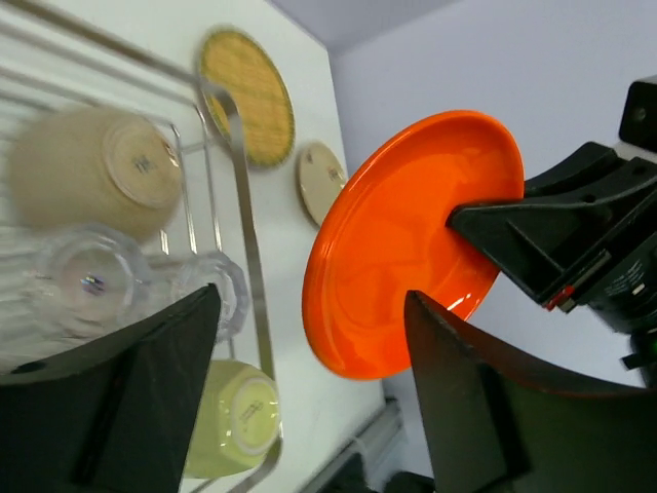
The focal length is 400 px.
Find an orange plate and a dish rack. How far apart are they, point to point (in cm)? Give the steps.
Orange plate: pixel (384, 243), depth ~ 20.0 cm
Dish rack: pixel (108, 71), depth ~ 36.3 cm
Difference in the image plane ~ 27.9 cm
Depth difference = 36.3 - 20.0 = 16.3 cm
Distance = sqrt(difference in the image plane**2 + depth difference**2) = sqrt(27.9**2 + 16.3**2) = 32.3 cm
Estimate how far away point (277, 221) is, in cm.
55.3
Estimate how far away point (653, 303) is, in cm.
27.3
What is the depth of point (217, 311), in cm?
14.8
